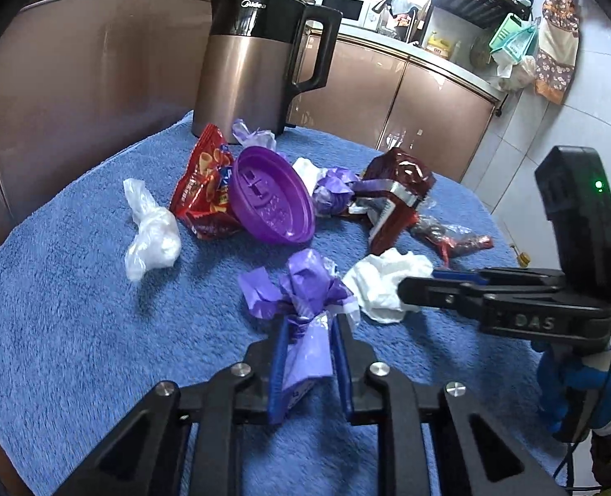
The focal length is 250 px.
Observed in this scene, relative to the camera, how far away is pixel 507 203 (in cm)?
81.3

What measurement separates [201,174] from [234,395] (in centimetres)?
15.6

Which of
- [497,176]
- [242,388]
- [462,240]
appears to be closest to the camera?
[242,388]

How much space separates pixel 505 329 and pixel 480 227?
0.986 ft

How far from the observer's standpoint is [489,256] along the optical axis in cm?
26.3

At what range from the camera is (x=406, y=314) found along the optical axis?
17.4 centimetres

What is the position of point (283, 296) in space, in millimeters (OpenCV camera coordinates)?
(-11, 25, 130)

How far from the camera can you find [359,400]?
0.219 ft

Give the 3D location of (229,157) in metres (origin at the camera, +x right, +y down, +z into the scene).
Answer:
(-0.056, -0.067, 0.172)

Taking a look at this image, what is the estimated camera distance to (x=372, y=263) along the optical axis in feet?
0.589

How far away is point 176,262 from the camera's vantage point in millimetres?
166

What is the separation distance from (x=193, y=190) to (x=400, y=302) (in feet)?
0.553

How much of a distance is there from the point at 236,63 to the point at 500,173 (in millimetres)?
1072

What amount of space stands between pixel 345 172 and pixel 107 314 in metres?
0.232

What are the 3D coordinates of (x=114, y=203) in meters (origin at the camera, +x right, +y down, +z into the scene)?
(-0.188, -0.045, 0.195)

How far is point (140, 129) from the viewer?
0.358 meters

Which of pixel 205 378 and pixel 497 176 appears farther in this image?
pixel 497 176

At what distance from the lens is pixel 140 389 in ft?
0.321

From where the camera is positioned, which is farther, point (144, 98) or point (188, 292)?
point (144, 98)

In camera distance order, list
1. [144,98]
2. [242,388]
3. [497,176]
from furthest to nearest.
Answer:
[497,176] → [144,98] → [242,388]

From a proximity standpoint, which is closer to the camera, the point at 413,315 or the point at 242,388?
the point at 242,388

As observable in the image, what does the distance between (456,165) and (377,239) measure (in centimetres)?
112.7

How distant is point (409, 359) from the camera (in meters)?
0.146
